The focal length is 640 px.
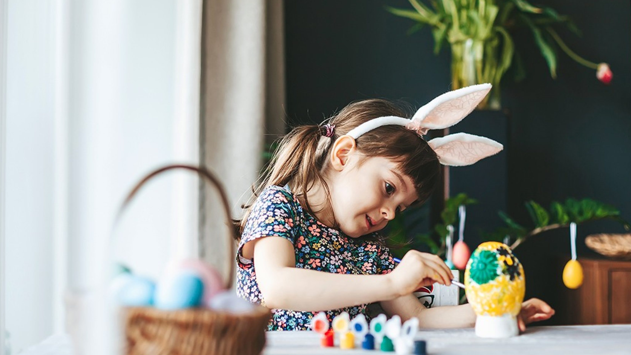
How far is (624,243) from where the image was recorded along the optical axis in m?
2.15

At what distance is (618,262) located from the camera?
209cm

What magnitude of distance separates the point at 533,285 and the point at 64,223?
73.3 inches

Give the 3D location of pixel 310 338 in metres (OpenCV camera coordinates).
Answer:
(-0.01, 0.22, 0.88)

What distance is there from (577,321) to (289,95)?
4.33 ft

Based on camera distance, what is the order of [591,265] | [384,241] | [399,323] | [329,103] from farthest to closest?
[329,103], [591,265], [384,241], [399,323]

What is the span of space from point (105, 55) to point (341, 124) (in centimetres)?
86

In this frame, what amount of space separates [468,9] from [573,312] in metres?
1.11

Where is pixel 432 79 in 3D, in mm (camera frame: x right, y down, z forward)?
(462, -385, 2527)

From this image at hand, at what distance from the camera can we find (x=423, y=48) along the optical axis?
253cm

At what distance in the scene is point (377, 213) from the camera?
1192 millimetres

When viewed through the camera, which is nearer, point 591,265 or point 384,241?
point 384,241

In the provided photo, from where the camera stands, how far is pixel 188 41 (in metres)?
2.15

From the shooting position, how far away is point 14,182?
142 cm

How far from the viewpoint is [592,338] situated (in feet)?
2.97

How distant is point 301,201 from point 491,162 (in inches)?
48.3

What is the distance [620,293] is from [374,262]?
1.21 metres

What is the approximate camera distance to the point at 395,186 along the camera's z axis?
1.17 metres

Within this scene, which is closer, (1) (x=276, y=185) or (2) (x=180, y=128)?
(1) (x=276, y=185)

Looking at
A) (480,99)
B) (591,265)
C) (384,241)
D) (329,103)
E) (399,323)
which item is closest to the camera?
(399,323)

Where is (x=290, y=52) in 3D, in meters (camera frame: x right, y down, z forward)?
(-0.10, -0.49, 2.50)

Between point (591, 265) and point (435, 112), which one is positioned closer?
point (435, 112)

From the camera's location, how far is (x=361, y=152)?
1206 mm
